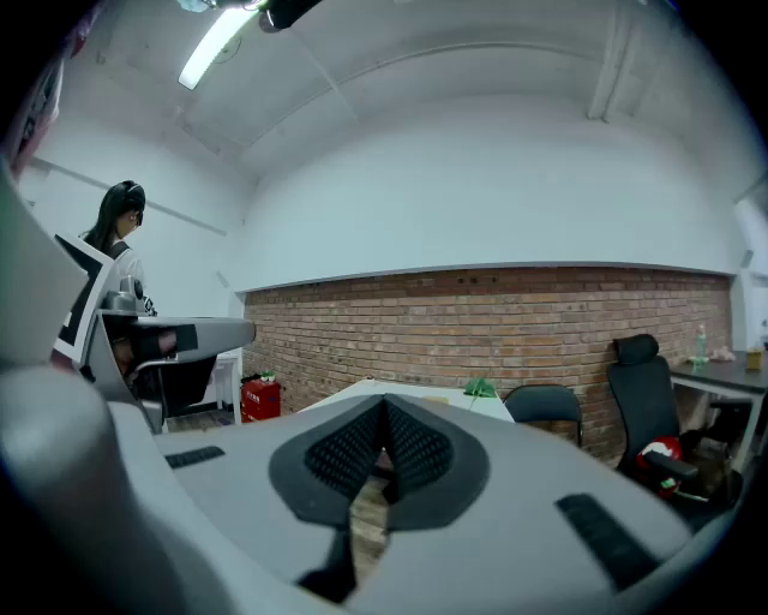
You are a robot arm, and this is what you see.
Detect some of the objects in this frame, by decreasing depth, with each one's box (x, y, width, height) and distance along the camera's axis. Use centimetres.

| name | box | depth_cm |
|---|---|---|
| red box | [241, 381, 40, 42] | 127.7 |
| green leafy object | [464, 378, 32, 20] | 77.3 |

